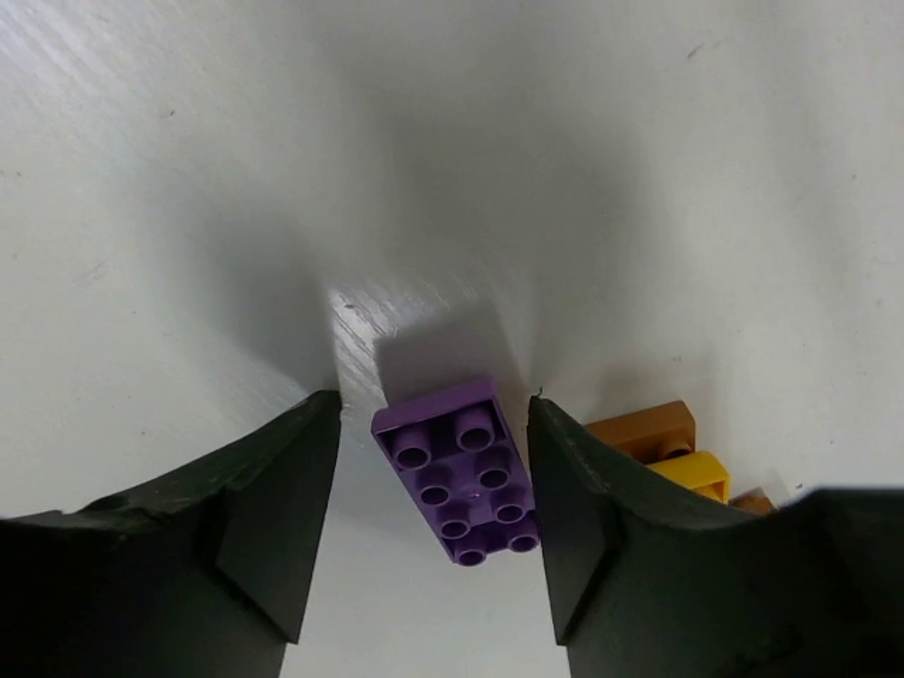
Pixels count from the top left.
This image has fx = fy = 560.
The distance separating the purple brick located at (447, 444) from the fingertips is 1.5 cm.
